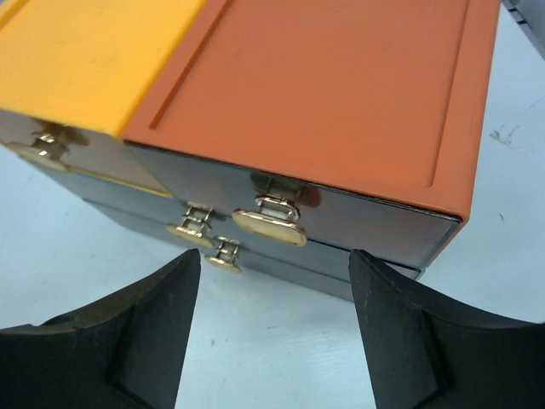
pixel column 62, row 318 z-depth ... 0.078 meters.
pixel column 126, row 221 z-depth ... 0.386 meters.
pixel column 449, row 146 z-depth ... 0.136 meters.
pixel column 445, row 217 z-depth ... 0.126 meters.
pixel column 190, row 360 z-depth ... 0.337 meters.
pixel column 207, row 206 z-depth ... 0.223 meters.
